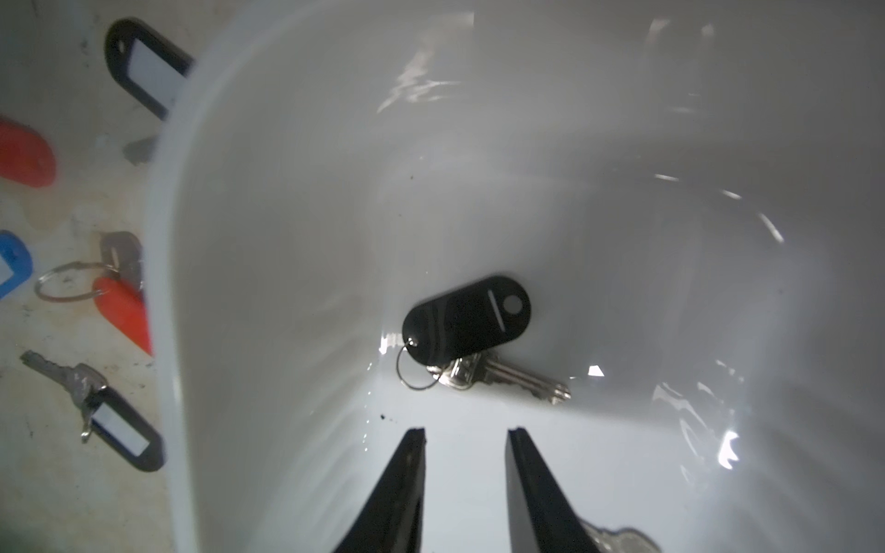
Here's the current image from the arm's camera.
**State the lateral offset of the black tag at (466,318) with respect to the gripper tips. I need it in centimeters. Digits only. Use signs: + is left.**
-0.4

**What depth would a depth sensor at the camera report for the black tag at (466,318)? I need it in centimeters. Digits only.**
11.1

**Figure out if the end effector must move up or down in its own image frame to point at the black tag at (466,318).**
up

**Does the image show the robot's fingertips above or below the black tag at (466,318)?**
below

